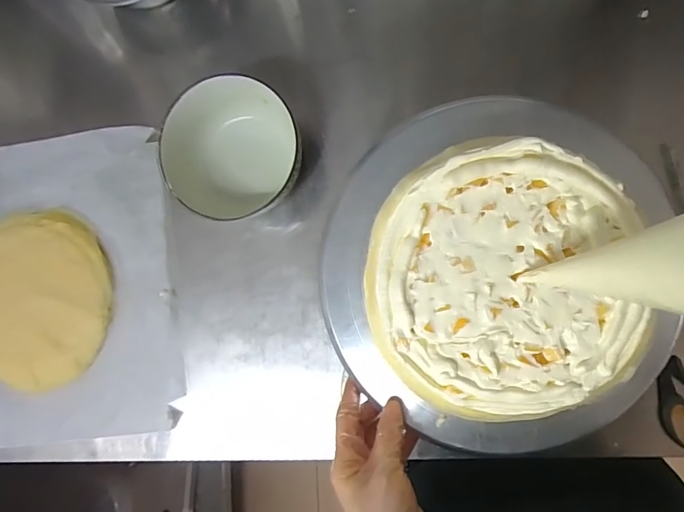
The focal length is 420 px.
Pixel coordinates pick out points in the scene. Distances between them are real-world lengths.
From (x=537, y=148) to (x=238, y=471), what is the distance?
1364 millimetres

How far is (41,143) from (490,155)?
0.531 metres

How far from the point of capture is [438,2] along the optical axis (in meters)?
0.828

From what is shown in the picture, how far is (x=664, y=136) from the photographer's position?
0.875 metres

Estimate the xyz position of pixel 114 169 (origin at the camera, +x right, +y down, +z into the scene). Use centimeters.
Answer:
(-26.9, -10.3, 53.6)

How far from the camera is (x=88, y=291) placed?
0.523 m

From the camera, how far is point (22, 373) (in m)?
0.532

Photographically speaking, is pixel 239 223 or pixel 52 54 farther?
pixel 52 54

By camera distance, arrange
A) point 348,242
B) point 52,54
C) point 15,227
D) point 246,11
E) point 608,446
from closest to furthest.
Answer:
point 348,242 → point 608,446 → point 15,227 → point 246,11 → point 52,54

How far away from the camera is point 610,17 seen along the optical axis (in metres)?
0.790

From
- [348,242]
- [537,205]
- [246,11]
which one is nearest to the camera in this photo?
[537,205]

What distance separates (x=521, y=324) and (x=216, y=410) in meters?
0.454

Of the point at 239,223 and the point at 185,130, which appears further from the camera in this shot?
the point at 239,223

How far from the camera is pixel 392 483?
11.82 inches

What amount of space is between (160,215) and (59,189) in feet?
0.407

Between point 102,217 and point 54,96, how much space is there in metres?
0.352

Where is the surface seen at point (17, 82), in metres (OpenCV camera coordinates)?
(-0.472, -0.255, 0.676)

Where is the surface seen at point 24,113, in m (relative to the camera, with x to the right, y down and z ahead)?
(-0.477, -0.216, 0.696)

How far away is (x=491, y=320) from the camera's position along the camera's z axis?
10.59 inches

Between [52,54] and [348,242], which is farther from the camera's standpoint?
[52,54]

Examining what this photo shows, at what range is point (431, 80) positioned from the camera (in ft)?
3.017

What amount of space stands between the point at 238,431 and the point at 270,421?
48 millimetres

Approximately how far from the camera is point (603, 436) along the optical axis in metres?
0.431
